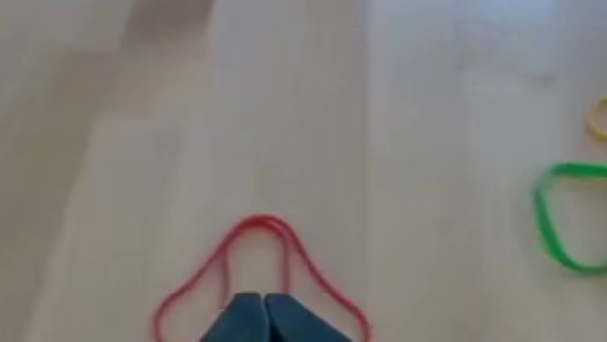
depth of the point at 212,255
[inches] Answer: I'd say 11.4 in.
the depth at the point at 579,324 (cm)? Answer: The camera is 29.0 cm from the point at 579,324.
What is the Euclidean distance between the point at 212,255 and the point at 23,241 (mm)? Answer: That's roughly 88 mm.
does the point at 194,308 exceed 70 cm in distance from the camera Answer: Nope
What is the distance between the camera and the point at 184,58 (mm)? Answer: Looks like 368 mm.
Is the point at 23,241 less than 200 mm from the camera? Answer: Nope
